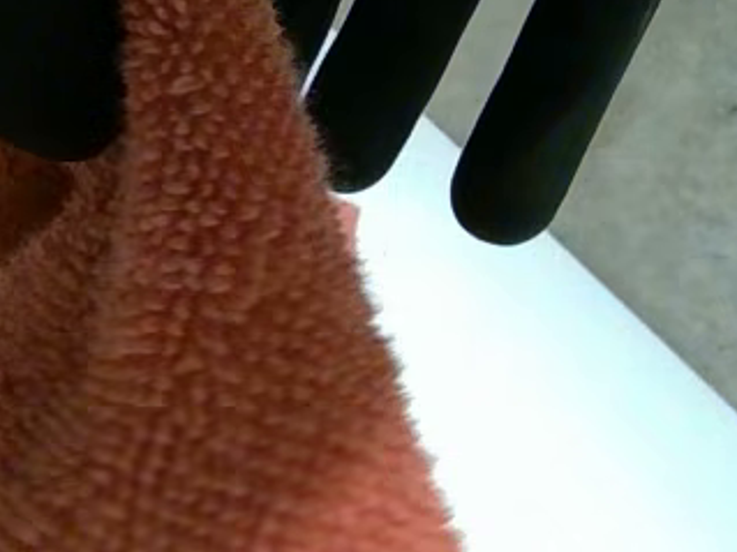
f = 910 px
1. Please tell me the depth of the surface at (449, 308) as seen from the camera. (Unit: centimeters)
Roughly 49.2 cm from the viewpoint.
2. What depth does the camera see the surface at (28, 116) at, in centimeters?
It's about 8.3 cm away.
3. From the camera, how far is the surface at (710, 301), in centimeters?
I'd say 69.1 cm.
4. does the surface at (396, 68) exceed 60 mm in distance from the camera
yep
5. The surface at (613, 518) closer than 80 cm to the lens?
yep
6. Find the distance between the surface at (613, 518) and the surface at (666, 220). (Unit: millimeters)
Best guess: 320 mm.
